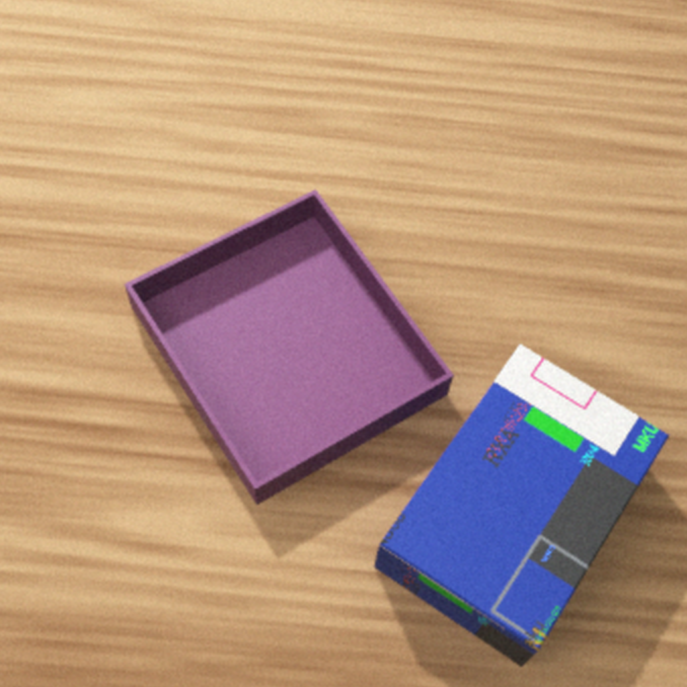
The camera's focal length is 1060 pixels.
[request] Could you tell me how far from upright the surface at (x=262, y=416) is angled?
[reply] 90 degrees.
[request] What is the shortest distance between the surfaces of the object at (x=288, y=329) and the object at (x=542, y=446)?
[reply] 0.6 inches.
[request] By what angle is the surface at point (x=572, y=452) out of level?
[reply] 0 degrees.
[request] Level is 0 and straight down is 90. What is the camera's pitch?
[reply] 62 degrees.
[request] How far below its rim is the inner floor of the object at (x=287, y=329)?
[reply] 0.6 inches.
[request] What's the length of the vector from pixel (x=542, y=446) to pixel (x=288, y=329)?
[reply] 4.3 inches.
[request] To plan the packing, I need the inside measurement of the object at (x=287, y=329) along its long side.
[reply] 3.6 inches.
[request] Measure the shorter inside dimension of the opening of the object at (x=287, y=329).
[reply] 3.2 inches.
